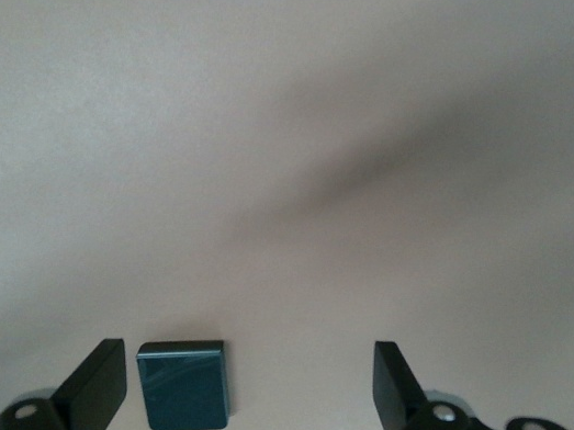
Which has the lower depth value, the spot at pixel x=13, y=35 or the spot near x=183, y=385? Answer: the spot at pixel x=13, y=35
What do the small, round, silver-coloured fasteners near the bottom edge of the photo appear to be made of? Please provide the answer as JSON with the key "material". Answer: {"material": "metal"}
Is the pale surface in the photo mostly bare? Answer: Yes, it is mostly bare.
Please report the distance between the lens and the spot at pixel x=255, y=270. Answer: 35 cm
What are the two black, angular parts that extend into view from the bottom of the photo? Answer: They are the fingers of a gripper.
